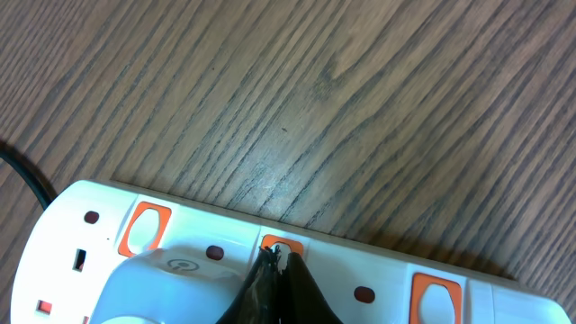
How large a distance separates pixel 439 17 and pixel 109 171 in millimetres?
176

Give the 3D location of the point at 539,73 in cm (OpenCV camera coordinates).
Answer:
(10.6, -3.7, 12.1)

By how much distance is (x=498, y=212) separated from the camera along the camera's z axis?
0.118 m

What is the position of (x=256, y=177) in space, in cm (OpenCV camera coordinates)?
(-1.4, 0.8, 13.6)

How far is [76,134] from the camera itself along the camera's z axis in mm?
155

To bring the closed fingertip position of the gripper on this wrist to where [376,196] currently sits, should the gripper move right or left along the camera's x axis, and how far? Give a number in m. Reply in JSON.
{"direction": "right", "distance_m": 0.040}

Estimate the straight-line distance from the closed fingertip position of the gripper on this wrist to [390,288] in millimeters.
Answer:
37

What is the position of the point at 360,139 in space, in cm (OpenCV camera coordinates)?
(3.3, -0.9, 13.0)

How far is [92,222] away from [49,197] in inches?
2.25

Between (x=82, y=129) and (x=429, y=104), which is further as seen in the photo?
(x=82, y=129)

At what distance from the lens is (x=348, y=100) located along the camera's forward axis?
0.436 feet

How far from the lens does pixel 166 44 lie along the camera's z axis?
152 millimetres

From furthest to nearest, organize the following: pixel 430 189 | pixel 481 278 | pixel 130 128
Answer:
pixel 130 128 > pixel 430 189 > pixel 481 278

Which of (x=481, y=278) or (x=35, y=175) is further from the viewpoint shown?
(x=35, y=175)

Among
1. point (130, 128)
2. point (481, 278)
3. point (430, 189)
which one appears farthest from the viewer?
point (130, 128)

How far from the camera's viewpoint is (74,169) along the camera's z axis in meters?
0.153

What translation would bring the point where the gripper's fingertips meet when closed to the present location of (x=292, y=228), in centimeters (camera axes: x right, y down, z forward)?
(0.3, -0.6, 2.9)

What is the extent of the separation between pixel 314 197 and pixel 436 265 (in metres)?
0.054

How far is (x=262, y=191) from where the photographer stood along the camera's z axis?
0.135 meters

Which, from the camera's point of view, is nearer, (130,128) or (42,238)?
(42,238)

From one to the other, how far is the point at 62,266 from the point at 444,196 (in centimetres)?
16.1

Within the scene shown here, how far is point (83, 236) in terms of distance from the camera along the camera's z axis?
0.119 m

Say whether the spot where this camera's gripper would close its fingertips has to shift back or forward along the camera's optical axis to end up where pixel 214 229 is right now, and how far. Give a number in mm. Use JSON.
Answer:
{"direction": "forward", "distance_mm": 19}

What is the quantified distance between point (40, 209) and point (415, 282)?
18.5 centimetres

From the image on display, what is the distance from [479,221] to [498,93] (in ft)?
0.181

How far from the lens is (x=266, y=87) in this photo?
5.52 inches

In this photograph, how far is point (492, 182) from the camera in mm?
119
